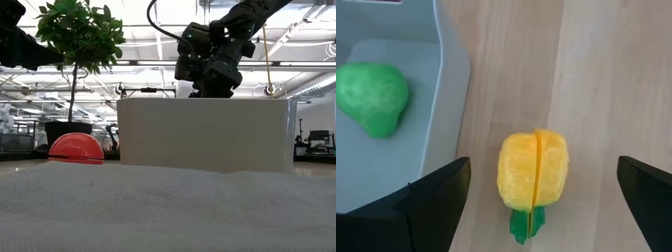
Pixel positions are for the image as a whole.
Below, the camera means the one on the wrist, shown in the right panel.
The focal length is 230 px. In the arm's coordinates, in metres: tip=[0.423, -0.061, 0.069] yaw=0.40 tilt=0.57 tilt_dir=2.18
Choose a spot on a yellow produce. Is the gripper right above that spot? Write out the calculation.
Yellow produce: at (534, 170)
Going straight down, the gripper lands at: (545, 166)
Offset right in the image ≈ -0.007 m
Offset up in the image ≈ -0.002 m
Image right, in the arm's axes = (cos(yaw), sin(yaw)) = (cos(0.40), sin(0.40)) = (0.921, 0.389)
Image up, in the arm's axes = (-sin(yaw), cos(yaw)) = (-0.389, 0.921)
Move = offset right * image right + offset up * image up = -0.007 * (0.921, 0.389) + (-0.002) * (-0.389, 0.921) = (-0.006, -0.005) m
New position = tip + move = (0.423, -0.061) + (-0.006, -0.005) = (0.417, -0.066) m
Length of the move = sqrt((-0.006)^2 + (-0.005)^2) = 0.008 m
Lined up (within 0.02 m)? 0.008 < 0.02, so yes
